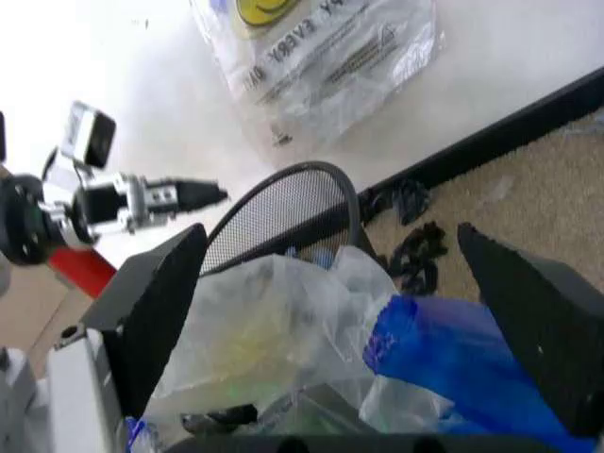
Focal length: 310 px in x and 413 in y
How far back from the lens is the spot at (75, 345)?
From where the picture was taken, the spot at (75, 345) is about 6.5 cm away.
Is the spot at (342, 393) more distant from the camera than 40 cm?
no
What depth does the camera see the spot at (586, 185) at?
The image puts the spot at (586, 185) at a depth of 40.8 cm.
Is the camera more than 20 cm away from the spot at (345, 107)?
yes
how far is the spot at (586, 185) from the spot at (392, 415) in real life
The spot at (392, 415) and the spot at (586, 185) sit about 42.3 cm from each other.
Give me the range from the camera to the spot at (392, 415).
The spot at (392, 415) lies at roughly 17.7 cm from the camera.
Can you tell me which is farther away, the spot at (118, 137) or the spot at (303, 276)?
Between the spot at (118, 137) and the spot at (303, 276), the one lying at greater depth is the spot at (118, 137).
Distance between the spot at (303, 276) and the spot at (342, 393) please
From the spot at (303, 276) to the spot at (342, 393) it is 5.7 cm.
